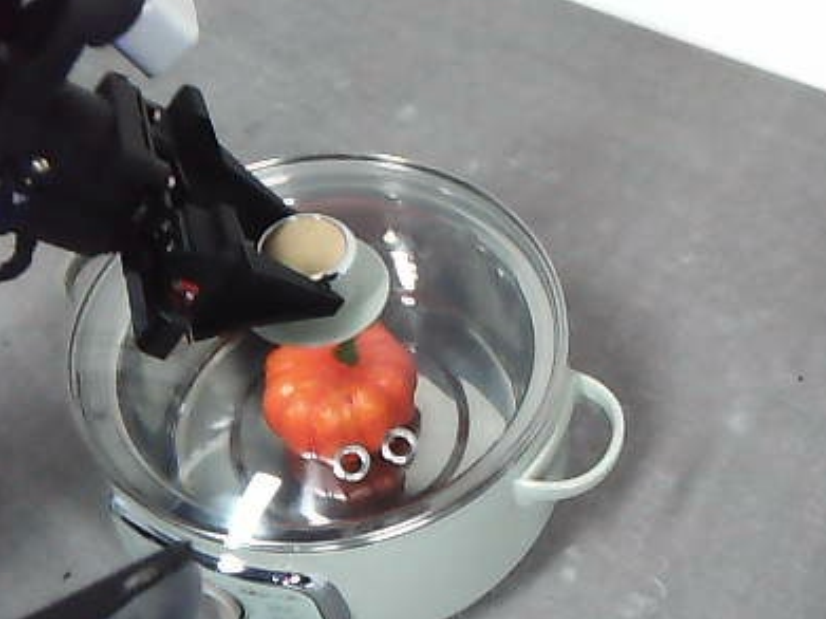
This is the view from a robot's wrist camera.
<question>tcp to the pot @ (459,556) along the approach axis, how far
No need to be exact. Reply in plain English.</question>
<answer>About 28 cm.</answer>
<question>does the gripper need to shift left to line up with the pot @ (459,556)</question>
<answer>Yes</answer>
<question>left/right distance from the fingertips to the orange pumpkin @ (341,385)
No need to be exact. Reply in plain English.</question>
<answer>From here, 10 cm to the left.</answer>
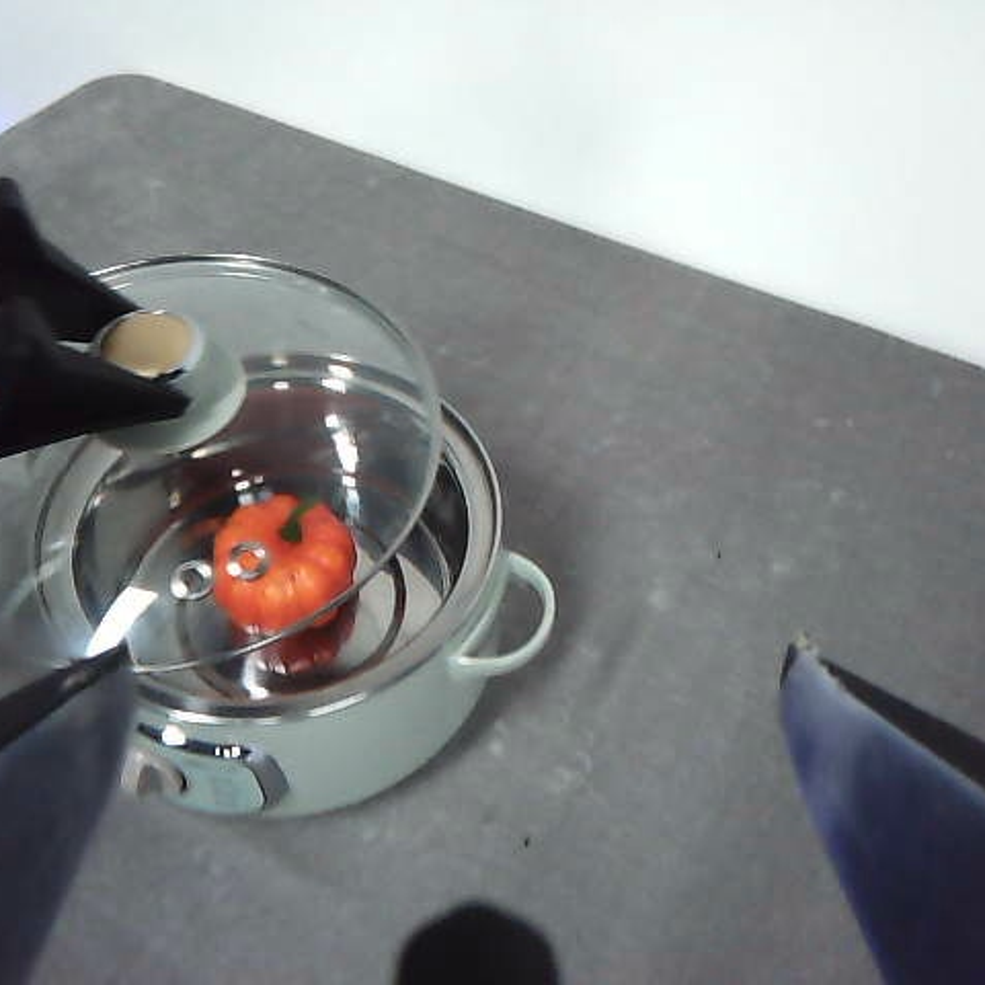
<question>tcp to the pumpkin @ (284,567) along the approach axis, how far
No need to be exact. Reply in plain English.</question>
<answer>About 33 cm.</answer>
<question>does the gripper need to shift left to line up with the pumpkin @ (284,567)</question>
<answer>Yes</answer>
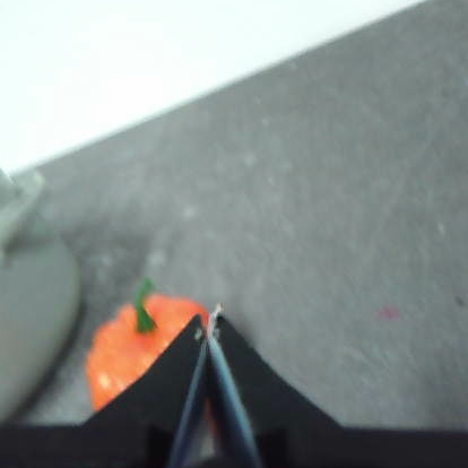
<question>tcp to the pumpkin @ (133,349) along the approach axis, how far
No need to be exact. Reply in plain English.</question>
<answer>About 12 cm.</answer>
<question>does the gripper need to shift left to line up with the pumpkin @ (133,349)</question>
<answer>Yes</answer>
